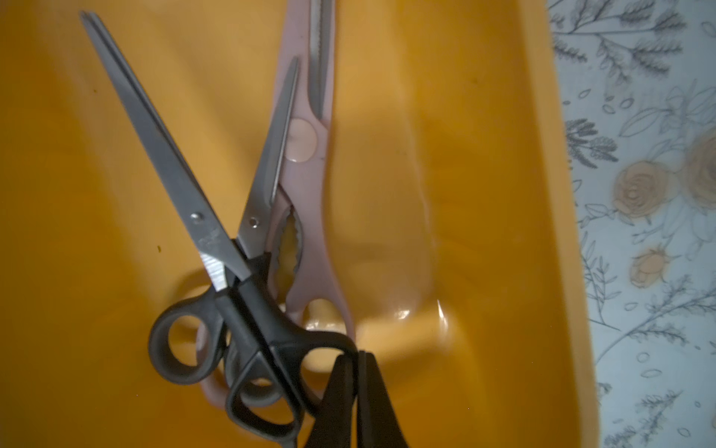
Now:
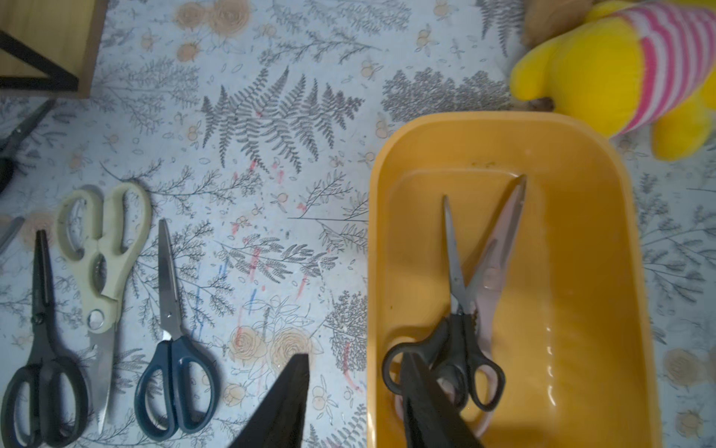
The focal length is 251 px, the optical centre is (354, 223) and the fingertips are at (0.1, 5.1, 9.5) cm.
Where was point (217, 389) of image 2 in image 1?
out of view
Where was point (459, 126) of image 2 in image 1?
out of view
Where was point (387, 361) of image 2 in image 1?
[153, 339]
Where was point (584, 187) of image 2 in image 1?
out of view
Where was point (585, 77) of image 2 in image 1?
out of view
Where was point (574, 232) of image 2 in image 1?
out of view
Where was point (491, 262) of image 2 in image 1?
[296, 107]
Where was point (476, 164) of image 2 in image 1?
out of view
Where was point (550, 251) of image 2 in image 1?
[404, 50]
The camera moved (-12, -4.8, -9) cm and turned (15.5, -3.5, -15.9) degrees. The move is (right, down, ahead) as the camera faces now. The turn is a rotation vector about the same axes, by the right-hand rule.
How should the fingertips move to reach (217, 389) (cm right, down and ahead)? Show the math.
Same point in image 1: out of view, so can't triangulate
Depth ~ 20.9 cm
Right of the camera ~ -11.4 cm
Down from the camera ~ 12.8 cm
From the fingertips = (right, down, depth) - fingertips = (-11.4, 12.8, 20.9) - (0.1, 5.1, 9.5) = (-11.5, 7.7, 11.4) cm
If I closed now, would that point be between the fingertips? no
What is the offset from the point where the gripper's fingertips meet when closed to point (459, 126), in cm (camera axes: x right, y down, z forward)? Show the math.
Same point in image 1: out of view, so can't triangulate
Depth ~ 16.9 cm
Right of the camera ~ 7.1 cm
Down from the camera ~ -6.1 cm
From the fingertips = (right, down, depth) - fingertips = (7.1, -6.1, 16.9) - (0.1, 5.1, 9.5) = (7.0, -11.2, 7.4) cm
If I closed now, would that point be between the fingertips? no
